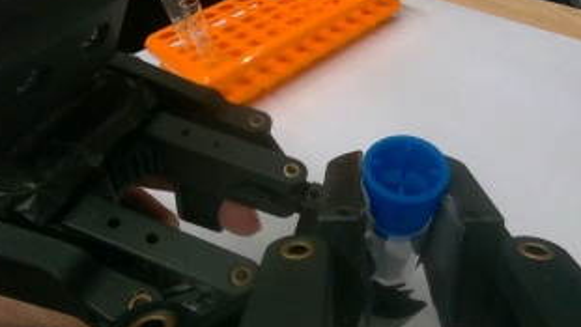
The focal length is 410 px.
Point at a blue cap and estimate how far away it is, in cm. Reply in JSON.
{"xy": [406, 169], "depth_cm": 9.8}
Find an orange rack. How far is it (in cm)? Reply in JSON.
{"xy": [284, 21], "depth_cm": 37.7}
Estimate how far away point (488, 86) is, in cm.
34.5
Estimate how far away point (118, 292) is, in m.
0.101
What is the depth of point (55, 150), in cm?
11.1
